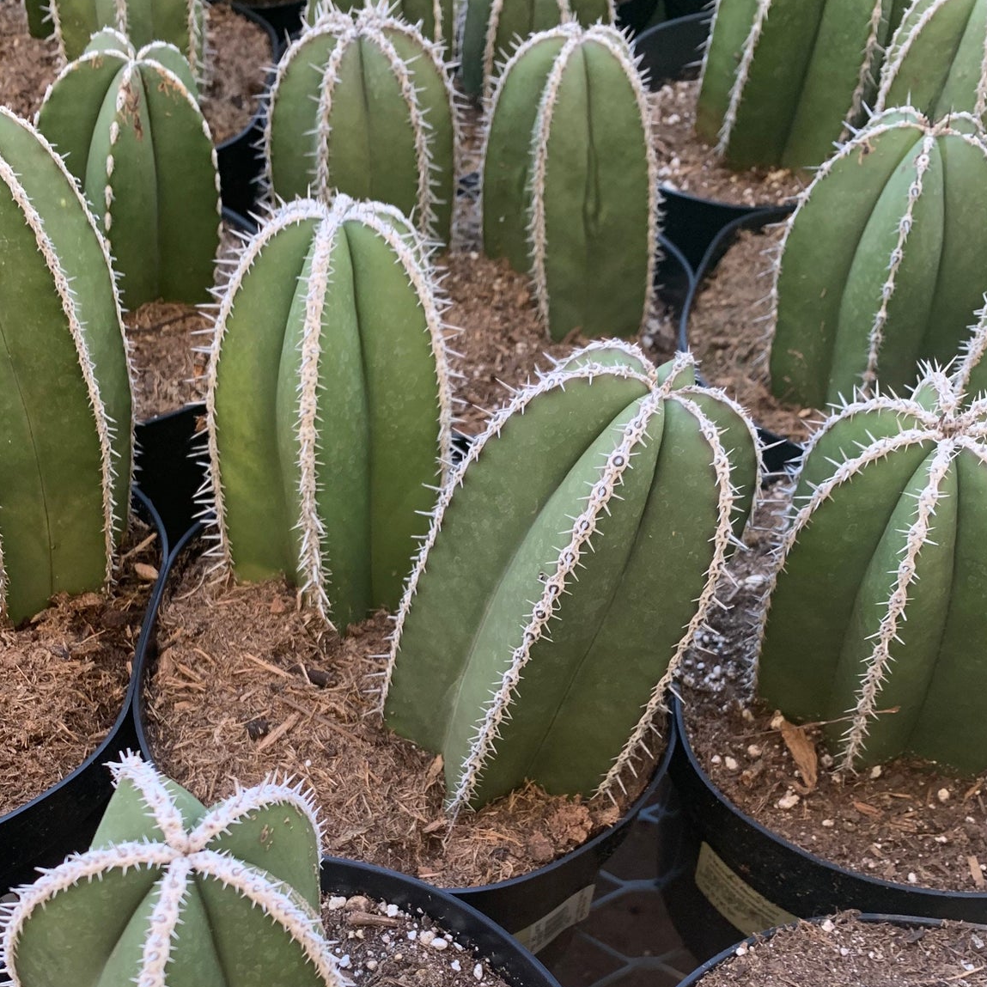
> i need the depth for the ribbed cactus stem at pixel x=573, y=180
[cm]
72 cm
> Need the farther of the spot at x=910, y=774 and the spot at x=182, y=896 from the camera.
the spot at x=910, y=774
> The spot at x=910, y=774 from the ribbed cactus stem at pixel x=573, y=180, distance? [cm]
26 cm
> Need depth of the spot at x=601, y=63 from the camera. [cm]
71 cm
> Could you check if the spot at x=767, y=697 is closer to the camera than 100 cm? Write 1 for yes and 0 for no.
1
